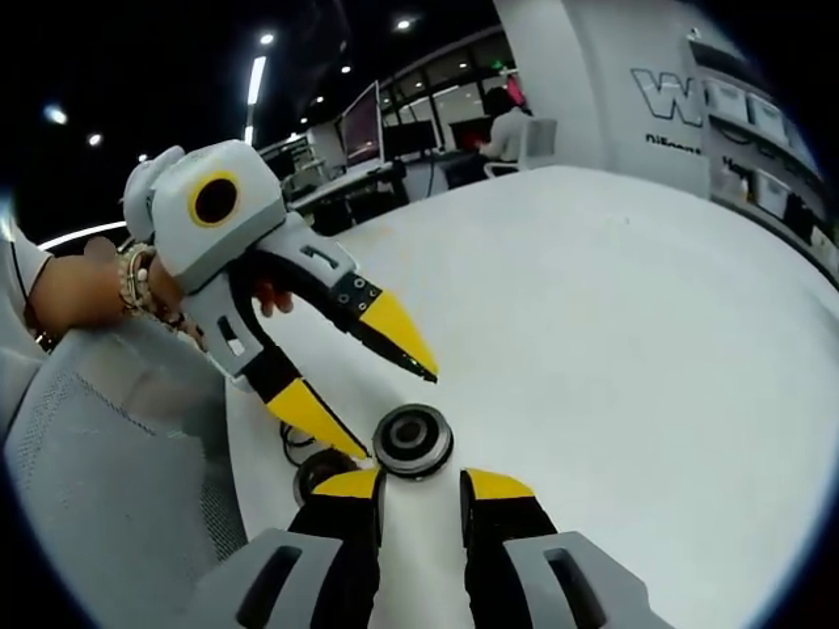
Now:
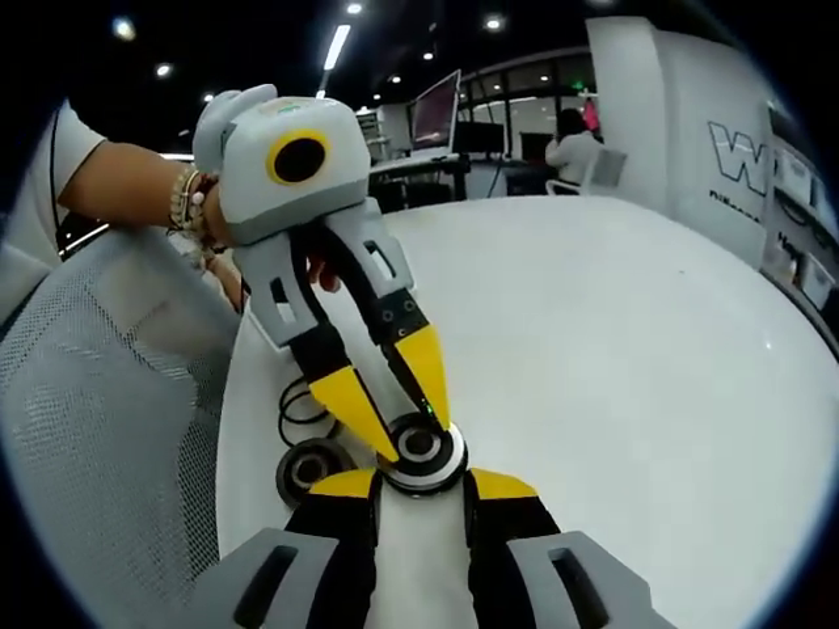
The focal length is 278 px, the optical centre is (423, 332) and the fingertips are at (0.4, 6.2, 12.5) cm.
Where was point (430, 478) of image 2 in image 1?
[425, 459]
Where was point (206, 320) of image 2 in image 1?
[192, 377]
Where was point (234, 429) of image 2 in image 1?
[245, 466]
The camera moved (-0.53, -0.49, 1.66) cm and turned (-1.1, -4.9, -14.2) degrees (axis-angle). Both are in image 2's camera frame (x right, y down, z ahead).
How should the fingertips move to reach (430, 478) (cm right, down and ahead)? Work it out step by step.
In image 1: (425, 459)
Lens distortion: too large to triangulate
Depth ≈ 11.0 cm
Right of the camera ≈ 0.3 cm
Down from the camera ≈ 6.4 cm
Offset = (right, down, depth) - fingertips = (0.3, 6.4, 11.0) - (0.4, 6.2, 12.5) = (-0.1, 0.2, -1.5) cm
Between the fingers? yes
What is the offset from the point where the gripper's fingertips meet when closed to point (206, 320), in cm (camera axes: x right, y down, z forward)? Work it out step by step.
In image 1: (192, 377)
Lens distortion: too large to triangulate
Depth ≈ 23.0 cm
Right of the camera ≈ -23.1 cm
Down from the camera ≈ -1.3 cm
Offset = (right, down, depth) - fingertips = (-23.1, -1.3, 23.0) - (0.4, 6.2, 12.5) = (-23.5, -7.5, 10.5) cm
Between the fingers? no
